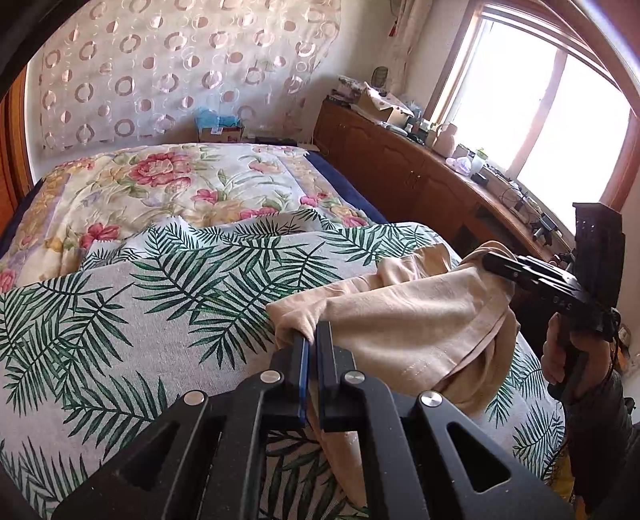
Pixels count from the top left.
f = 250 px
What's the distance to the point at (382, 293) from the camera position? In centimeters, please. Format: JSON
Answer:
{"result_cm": 17.3}
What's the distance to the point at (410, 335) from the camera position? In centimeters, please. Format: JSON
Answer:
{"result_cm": 15.5}
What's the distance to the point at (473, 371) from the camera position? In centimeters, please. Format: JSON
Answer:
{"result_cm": 16.8}
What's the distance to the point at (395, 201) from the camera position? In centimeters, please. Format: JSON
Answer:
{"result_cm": 136.8}
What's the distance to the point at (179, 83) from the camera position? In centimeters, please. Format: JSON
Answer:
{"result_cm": 107.8}
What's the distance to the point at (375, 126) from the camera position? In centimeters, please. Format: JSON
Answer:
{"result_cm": 134.2}
